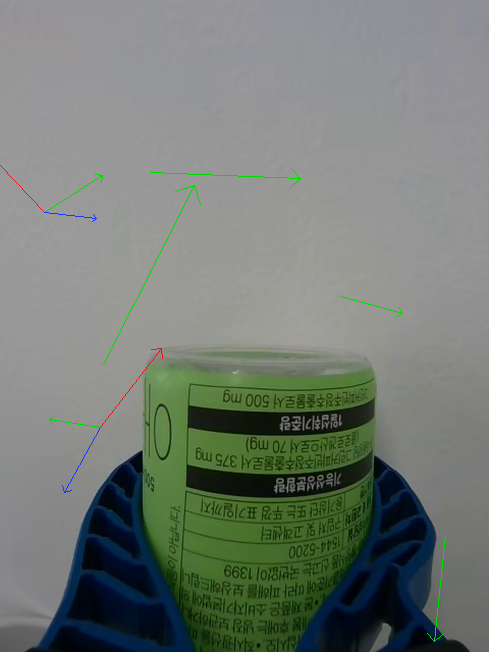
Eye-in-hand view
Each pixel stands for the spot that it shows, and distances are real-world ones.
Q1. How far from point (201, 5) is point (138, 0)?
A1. about 3.5 centimeters

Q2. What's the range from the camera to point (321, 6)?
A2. about 16.2 centimeters

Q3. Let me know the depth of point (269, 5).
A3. about 16.9 centimeters

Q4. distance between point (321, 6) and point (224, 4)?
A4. about 4.4 centimeters

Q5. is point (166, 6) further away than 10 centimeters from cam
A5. yes

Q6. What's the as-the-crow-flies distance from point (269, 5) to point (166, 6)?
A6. about 5.1 centimeters

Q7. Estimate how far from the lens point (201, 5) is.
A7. about 17.9 centimeters

